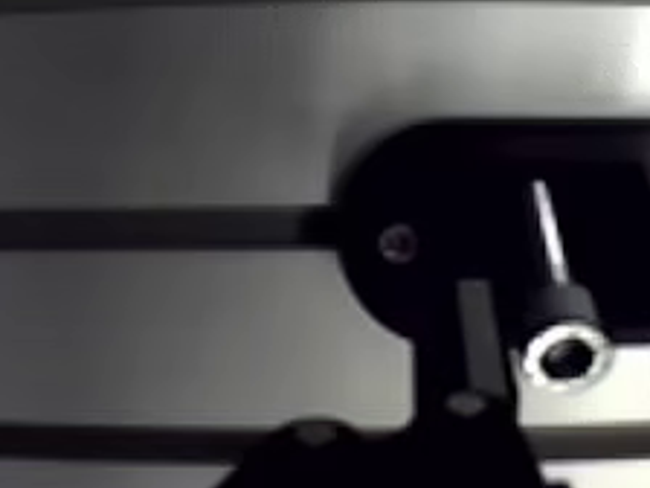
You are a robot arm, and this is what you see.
Operator: distance camera the silver socket-head bolt at column 552, row 315
(Unit: centimetres) Roughly is fine. Don't use digits.
Robot: Seventeen centimetres
Operator: How distant is the spot at pixel column 401, row 42 from the silver socket-head bolt at column 552, row 315, in centimetres? Roughly is fine. Don't use digits.
Robot: Seven centimetres
Operator: If I drew a straight line from the spot at pixel column 137, row 143 to the black oval plate at column 428, row 184, how long would it be, in centimetres? Roughly is fine. Don't use digits.
Robot: Six centimetres
Operator: What's the distance between the spot at pixel column 535, row 42 and the spot at pixel column 120, row 79, in centimetres? Roughly is fine. Don't use digits.
Robot: Eight centimetres
Operator: How long would a straight line from the spot at pixel column 303, row 178 to the spot at pixel column 410, row 7 be, in centimetres? Roughly is fine. Don't use digits.
Robot: Four centimetres
Operator: What's the distance to the black oval plate at column 428, row 184 from the camera position, in centimetres? Roughly is fine. Don't use digits.
Robot: Twenty-one centimetres
Operator: How far away from the viewer does the spot at pixel column 401, row 42 sit, in centimetres? Roughly is fine. Don't use digits.
Robot: Twenty-one centimetres
